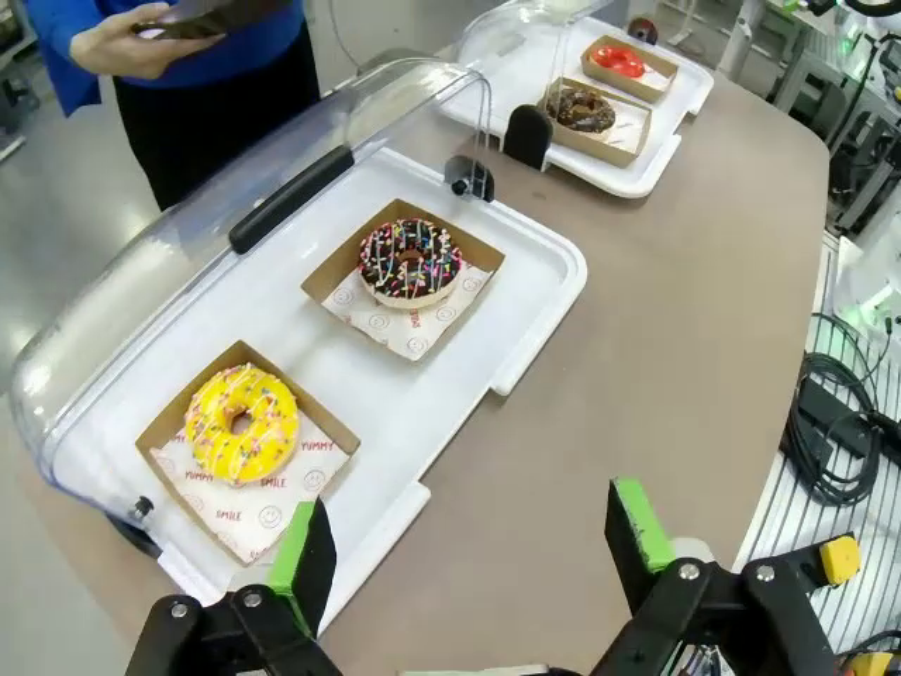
the sprinkled chocolate donut at (411, 261) aperture needed: 9.1 centimeters
camera-to-yellow sprinkled donut at (240, 458) distance: 35.2 centimeters
